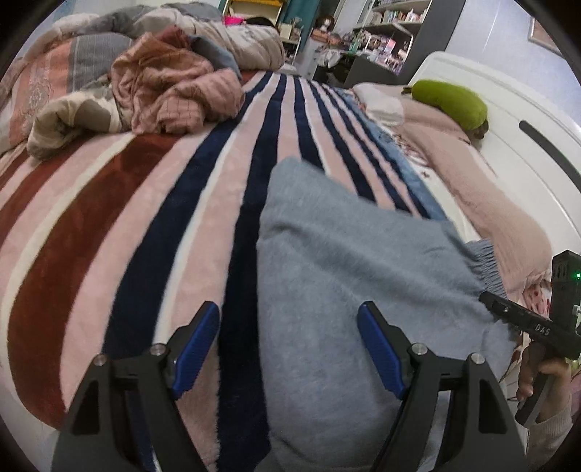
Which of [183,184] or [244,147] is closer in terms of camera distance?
[183,184]

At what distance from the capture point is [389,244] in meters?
0.18

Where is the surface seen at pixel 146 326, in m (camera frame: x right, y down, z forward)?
(-0.085, 0.049, 0.108)

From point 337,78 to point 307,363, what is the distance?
2.20 meters

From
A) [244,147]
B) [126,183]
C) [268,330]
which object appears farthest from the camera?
[244,147]

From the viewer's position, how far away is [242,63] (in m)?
0.69

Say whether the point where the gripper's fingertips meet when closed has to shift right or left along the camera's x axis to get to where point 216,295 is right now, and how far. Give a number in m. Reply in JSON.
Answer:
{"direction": "left", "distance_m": 0.047}

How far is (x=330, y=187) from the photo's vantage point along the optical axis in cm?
19.2

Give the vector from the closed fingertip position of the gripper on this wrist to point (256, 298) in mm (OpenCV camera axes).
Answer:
(-21, 1, 15)

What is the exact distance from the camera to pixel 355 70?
105.0cm

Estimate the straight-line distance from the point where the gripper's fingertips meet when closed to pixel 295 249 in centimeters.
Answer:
3.4

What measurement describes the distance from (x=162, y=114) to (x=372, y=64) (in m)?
1.44

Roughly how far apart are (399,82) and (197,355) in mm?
1726

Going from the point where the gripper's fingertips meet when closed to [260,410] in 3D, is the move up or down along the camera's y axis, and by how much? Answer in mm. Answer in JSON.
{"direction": "down", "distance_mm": 58}

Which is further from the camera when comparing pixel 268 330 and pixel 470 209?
pixel 470 209

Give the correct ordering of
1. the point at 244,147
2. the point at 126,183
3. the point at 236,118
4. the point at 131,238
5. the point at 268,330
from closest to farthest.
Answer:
1. the point at 268,330
2. the point at 131,238
3. the point at 126,183
4. the point at 244,147
5. the point at 236,118

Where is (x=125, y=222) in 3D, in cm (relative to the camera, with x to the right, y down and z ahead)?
(-13.5, -1.9, 14.7)

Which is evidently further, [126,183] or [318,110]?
[318,110]

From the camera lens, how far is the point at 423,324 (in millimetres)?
144

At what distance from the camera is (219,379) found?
10.4 centimetres

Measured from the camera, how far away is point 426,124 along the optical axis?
62.7cm

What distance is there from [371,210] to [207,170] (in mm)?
176

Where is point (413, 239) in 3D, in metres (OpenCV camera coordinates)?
(0.125, -0.006, 0.199)

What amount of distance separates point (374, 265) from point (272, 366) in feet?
0.32

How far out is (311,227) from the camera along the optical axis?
0.491ft

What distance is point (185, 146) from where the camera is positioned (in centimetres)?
24.3

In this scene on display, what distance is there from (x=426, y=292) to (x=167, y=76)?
1.400 ft
